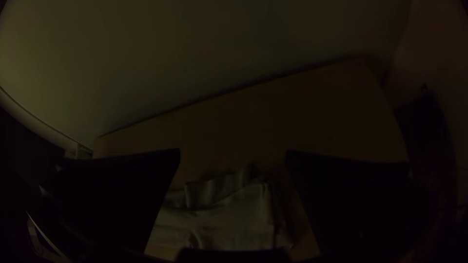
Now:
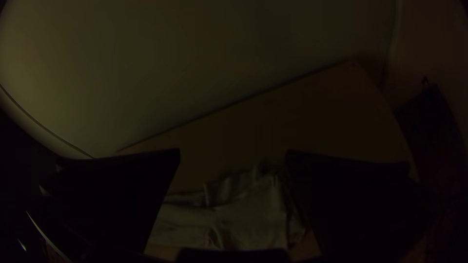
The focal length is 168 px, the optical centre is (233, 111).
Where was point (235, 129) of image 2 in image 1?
[222, 123]
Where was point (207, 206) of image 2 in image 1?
[188, 208]
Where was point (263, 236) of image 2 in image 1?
[247, 245]
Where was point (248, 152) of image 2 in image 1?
[235, 151]
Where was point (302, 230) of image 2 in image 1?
[290, 243]
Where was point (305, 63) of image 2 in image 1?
[308, 54]
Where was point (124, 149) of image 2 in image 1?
[106, 134]
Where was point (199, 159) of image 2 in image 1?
[180, 153]
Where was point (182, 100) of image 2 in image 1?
[165, 86]
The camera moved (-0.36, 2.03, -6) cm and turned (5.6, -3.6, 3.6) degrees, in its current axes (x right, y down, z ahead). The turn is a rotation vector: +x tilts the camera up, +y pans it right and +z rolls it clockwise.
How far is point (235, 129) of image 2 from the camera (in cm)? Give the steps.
Same point in image 1: (222, 123)
Lens distortion: small
Without the rotation = (222, 123) rotated by (-5.6, 3.6, -3.6) degrees = (234, 140)
Parallax in y = 140 − 129 = 11 px
Pixels from centre = 140 − 111 = 29 px
Depth = (focal length × move down − pixels from centre × move ahead) ÷ parallax = (168 × 2.03 − 29 × (-6)) ÷ 11 = (341.04 − (-174)) ÷ 11 = 515.04 ÷ 11 = 46.8 cm
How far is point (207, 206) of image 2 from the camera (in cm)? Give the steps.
Same point in image 1: (188, 208)
Lens distortion: too large to triangulate
Depth ≈ 36.1 cm
